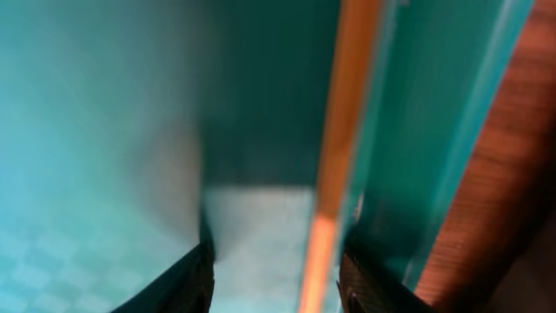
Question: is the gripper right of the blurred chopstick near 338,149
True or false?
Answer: false

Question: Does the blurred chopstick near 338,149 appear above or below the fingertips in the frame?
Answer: above

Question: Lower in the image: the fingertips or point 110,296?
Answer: point 110,296

